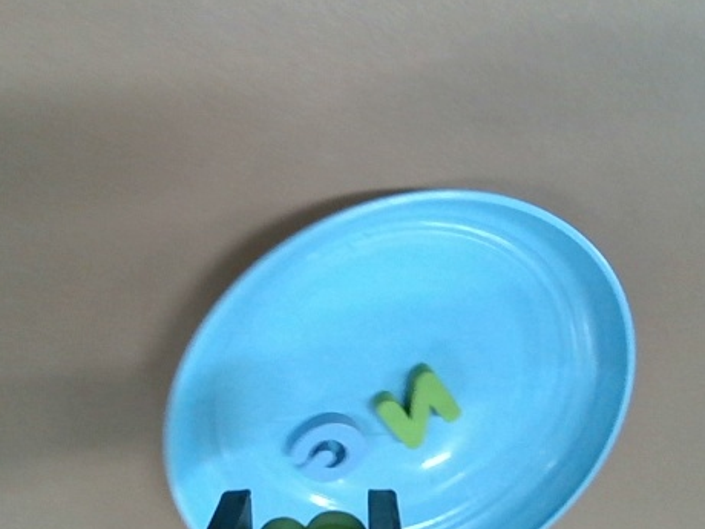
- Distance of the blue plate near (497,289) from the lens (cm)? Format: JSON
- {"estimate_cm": 24.8}
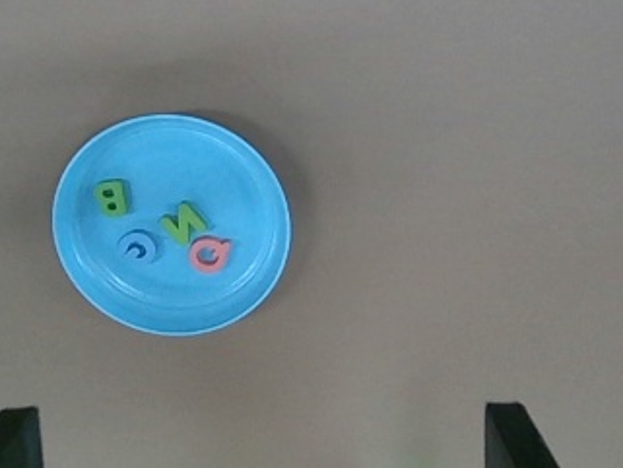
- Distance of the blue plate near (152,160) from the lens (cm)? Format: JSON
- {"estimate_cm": 62.8}
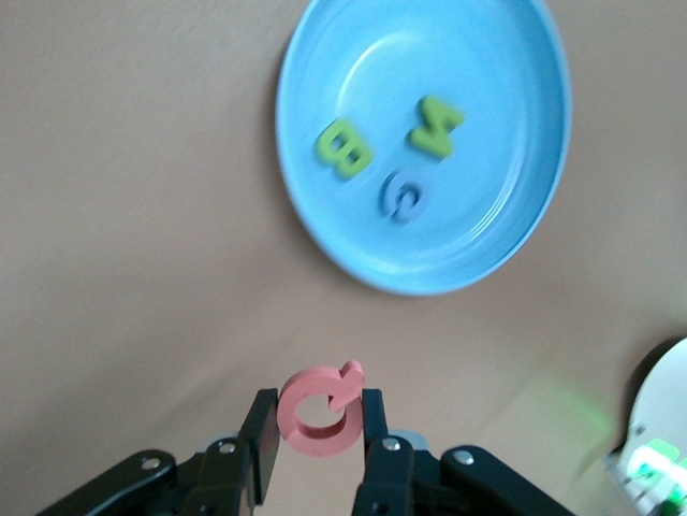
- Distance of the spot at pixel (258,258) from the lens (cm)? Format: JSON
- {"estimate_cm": 24.2}
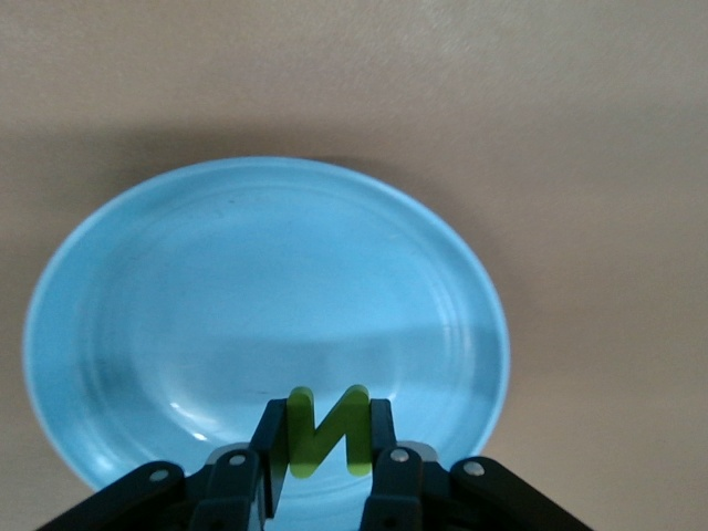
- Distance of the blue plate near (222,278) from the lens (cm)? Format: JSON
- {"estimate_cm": 18.2}
